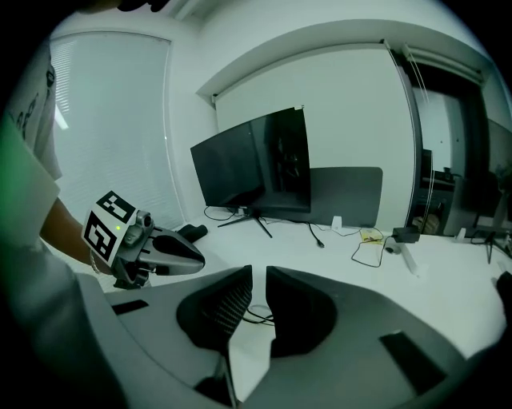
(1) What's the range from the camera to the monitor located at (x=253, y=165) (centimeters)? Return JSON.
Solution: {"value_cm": 47.9}
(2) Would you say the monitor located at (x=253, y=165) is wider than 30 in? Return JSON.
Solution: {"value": false}
